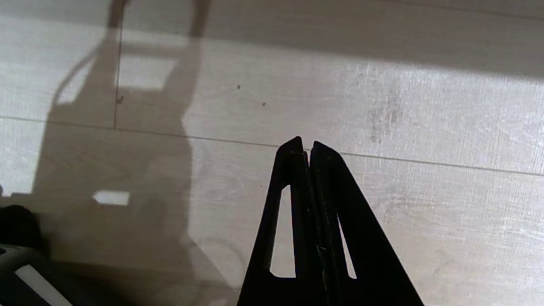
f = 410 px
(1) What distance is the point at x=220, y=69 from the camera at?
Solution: Approx. 0.515 meters.
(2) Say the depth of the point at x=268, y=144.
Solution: Approx. 0.523 meters.
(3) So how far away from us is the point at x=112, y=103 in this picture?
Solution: Approx. 0.517 meters.
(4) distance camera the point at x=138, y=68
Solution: Approx. 0.514 meters.
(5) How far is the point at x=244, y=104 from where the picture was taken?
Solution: Approx. 0.519 meters.
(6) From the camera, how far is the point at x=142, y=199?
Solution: Approx. 0.529 meters.
